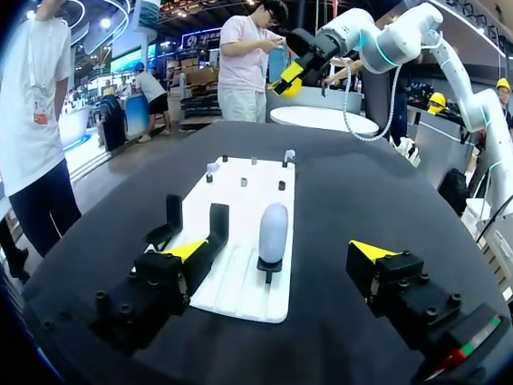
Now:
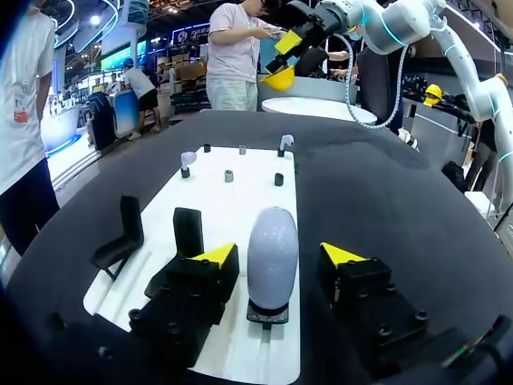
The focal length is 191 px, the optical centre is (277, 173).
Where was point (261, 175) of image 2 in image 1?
[268, 182]
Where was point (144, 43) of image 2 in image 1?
[154, 46]
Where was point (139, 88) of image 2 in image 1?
[149, 92]
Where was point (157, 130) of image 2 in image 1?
[167, 133]
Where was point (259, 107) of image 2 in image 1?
[268, 116]
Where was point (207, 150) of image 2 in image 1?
[225, 160]
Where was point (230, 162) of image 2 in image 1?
[245, 171]
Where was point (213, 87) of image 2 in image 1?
[224, 96]
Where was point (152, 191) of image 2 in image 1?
[182, 192]
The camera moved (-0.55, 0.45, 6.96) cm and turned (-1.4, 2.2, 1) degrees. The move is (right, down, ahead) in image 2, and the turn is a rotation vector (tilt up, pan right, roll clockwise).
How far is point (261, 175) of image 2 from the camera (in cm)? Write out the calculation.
Match in image 1: (268, 182)
Lens distortion: small
Without the rotation = (268, 182) rotated by (1.4, -2.2, -1) degrees = (261, 178)
Shift in y = 178 - 175 = 3 px, too small to triangulate
Depth ~ 23.7 cm
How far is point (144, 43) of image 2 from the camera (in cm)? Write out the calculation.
Match in image 1: (154, 46)
Lens distortion: too large to triangulate
Depth ~ 370.6 cm
